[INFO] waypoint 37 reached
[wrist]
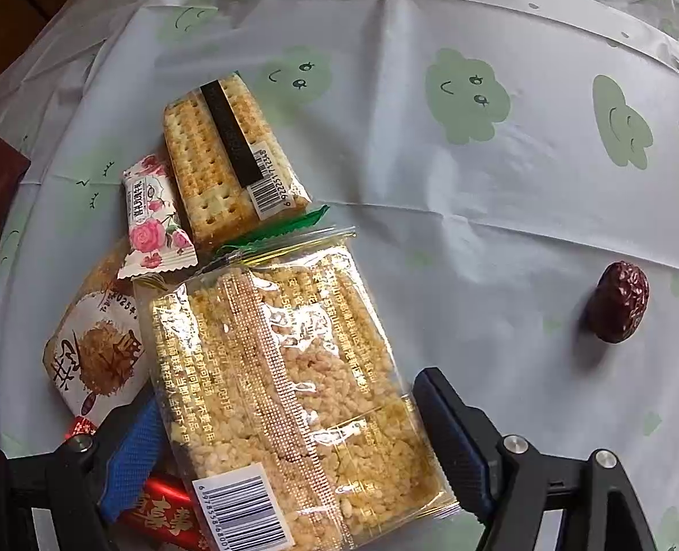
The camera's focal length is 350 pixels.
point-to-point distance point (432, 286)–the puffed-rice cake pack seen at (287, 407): 7.0 cm
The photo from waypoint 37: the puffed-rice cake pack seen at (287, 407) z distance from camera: 9.2 cm
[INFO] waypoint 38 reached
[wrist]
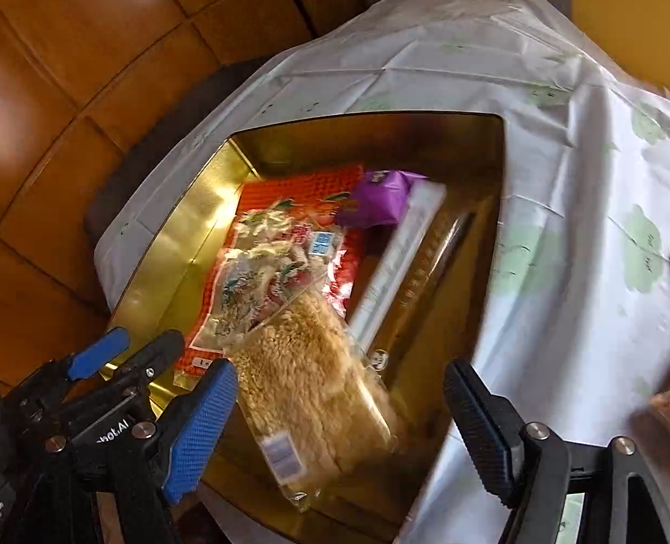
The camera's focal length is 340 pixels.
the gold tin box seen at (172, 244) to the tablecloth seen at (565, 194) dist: 34.5 cm
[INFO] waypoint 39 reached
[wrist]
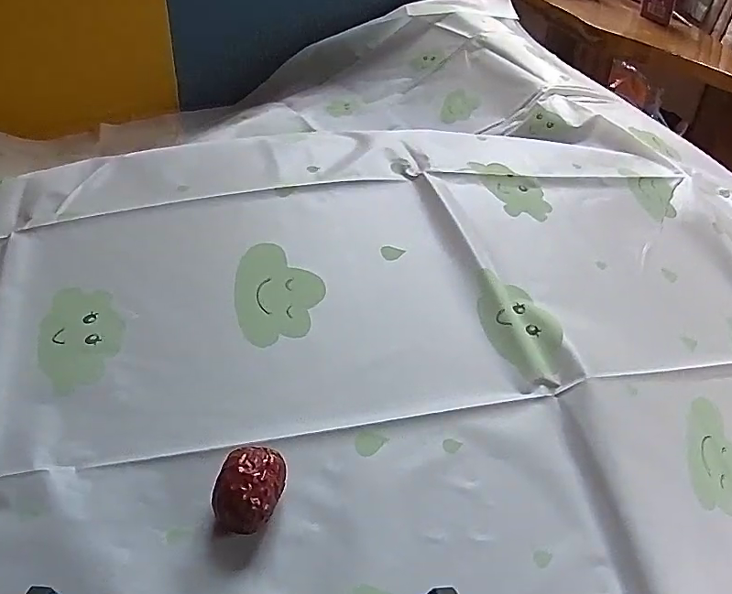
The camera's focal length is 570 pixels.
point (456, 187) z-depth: 36.1 cm
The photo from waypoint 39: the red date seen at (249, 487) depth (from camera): 18.4 cm
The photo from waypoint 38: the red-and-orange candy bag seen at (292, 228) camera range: 26.7 cm
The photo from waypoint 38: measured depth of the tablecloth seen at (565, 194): 20.1 cm
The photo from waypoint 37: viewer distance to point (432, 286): 13.1 cm
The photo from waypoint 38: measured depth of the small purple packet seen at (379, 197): 22.1 cm
